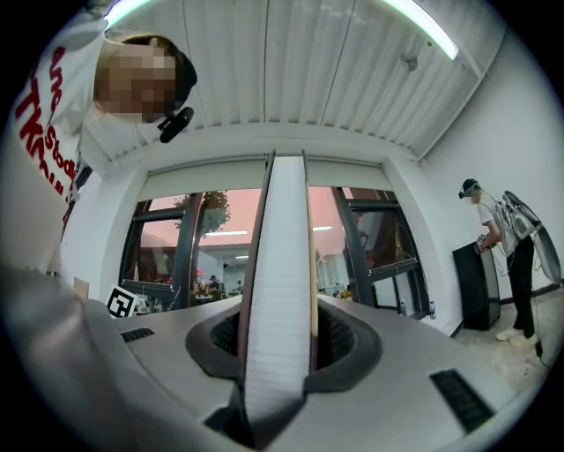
<question>What's the camera depth reading for the spot at pixel column 333, row 181? Round it.</question>
<answer>Roughly 1.5 m.</answer>
<question>Q: distance between the spot at pixel column 345, row 180 and the spot at pixel column 252, row 148? Round it.</question>
<answer>About 1.2 m, straight-line.</answer>
<question>Depth estimate for the spot at pixel column 329, row 146, please. Round it.</question>
<answer>Maybe 1.5 m.</answer>
